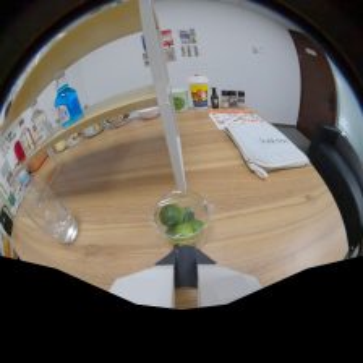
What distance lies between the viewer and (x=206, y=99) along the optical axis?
50.3 cm

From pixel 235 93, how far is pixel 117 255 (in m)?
0.66

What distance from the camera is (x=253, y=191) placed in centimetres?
21.9

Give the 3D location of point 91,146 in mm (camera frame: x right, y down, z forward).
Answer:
(-348, -139, 454)

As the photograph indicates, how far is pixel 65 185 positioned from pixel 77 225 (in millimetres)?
194

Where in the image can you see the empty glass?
(48, 213)

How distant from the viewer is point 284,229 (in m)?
0.16

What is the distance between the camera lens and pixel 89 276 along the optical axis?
14.3 cm

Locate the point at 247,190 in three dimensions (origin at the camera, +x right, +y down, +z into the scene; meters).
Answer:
(0.111, 0.013, 0.223)

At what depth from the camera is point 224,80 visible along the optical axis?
1493 millimetres

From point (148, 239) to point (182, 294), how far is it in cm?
9.2

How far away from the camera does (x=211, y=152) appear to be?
30.9cm

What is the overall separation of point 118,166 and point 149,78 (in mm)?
1750

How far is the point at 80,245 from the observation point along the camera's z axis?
18.2 centimetres

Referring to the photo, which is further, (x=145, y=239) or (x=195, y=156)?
(x=195, y=156)

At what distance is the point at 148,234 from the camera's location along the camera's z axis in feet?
0.63

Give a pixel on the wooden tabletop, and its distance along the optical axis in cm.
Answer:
(268, 211), 18.8 cm

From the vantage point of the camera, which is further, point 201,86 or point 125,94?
point 201,86

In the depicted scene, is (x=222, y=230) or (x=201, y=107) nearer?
(x=222, y=230)
